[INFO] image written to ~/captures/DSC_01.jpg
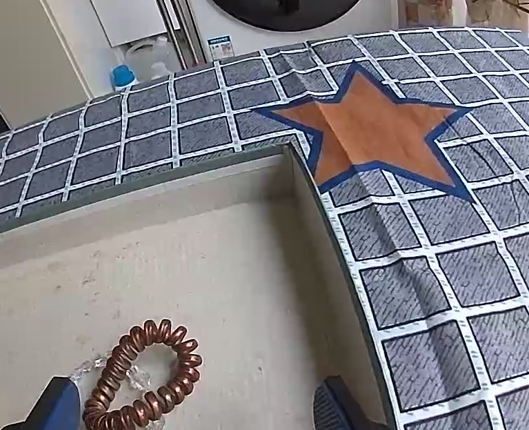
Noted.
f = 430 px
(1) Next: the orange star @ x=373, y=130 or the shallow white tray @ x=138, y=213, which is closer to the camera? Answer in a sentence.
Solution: Of the two, the orange star @ x=373, y=130 and the shallow white tray @ x=138, y=213, the one nearest the camera is the shallow white tray.
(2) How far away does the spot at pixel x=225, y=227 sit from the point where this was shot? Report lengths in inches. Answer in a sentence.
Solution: The image puts the spot at pixel x=225, y=227 at a depth of 9.3 inches.
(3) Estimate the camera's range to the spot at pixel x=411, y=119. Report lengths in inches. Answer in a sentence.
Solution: The z-distance from the camera to the spot at pixel x=411, y=119 is 11.1 inches.
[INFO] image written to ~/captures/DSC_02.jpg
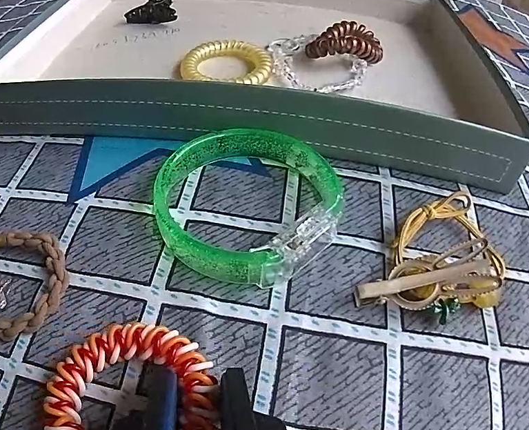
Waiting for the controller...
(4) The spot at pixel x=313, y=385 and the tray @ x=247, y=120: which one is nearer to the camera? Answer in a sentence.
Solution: Depth-wise, of the spot at pixel x=313, y=385 and the tray @ x=247, y=120, the nearer is the spot at pixel x=313, y=385.
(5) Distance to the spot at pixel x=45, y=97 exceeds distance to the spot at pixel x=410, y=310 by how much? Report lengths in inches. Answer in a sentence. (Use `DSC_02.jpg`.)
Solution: The spot at pixel x=45, y=97 is more remote from the camera than the spot at pixel x=410, y=310 by 1.3 inches.
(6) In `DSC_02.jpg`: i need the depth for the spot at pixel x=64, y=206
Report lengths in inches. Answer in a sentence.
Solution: The spot at pixel x=64, y=206 appears at a camera distance of 6.7 inches.
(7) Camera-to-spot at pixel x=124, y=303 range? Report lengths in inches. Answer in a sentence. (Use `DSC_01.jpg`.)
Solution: In camera coordinates, the spot at pixel x=124, y=303 has a depth of 8.3 inches.
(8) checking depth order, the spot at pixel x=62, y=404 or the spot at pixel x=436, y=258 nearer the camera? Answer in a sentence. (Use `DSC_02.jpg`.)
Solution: The nearer to the camera, of the spot at pixel x=62, y=404 and the spot at pixel x=436, y=258, is the spot at pixel x=62, y=404.
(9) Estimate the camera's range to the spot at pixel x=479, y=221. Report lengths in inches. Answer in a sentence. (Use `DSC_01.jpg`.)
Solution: The spot at pixel x=479, y=221 has a depth from the camera of 8.5 inches.
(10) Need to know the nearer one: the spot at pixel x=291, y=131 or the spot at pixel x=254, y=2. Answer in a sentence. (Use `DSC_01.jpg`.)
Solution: When the spot at pixel x=291, y=131 and the spot at pixel x=254, y=2 are compared by distance to the camera, the closer is the spot at pixel x=291, y=131.
